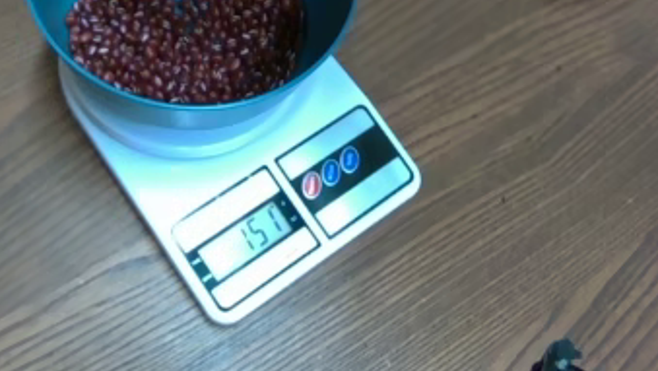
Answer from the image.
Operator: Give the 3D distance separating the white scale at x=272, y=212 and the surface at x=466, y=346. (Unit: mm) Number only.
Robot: 135
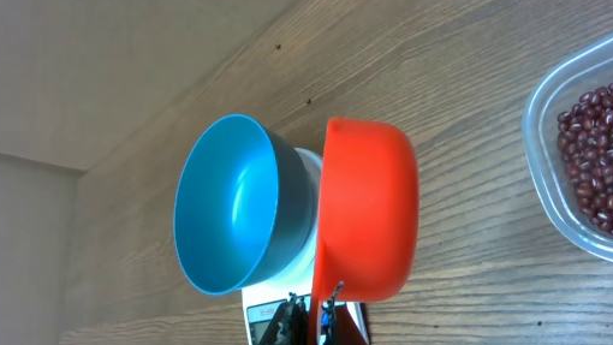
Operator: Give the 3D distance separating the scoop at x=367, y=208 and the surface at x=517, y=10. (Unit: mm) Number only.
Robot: 292
